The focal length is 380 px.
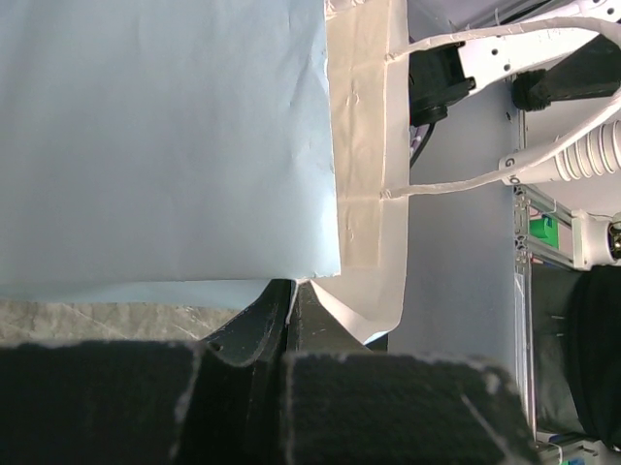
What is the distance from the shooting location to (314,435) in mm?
30

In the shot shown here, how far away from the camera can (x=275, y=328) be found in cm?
8.9

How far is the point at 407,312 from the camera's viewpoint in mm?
546

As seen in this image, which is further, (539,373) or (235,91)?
(539,373)

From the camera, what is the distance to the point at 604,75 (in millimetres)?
207

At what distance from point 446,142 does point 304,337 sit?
658 millimetres

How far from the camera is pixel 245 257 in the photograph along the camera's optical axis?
0.109 meters

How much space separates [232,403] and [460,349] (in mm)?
651

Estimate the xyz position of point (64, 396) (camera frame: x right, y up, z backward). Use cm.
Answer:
(-2.1, -1.4, -3.2)

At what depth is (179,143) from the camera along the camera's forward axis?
0.367 ft

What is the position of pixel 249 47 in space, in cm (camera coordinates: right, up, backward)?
(-1.8, 5.7, -11.6)

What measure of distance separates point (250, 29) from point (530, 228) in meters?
0.887

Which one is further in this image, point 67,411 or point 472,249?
point 472,249

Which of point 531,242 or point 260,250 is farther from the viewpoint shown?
point 531,242

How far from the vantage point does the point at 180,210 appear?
0.355ft

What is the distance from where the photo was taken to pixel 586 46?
218mm

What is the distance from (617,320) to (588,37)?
647 millimetres

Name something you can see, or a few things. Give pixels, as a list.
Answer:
- bag [369, 194]
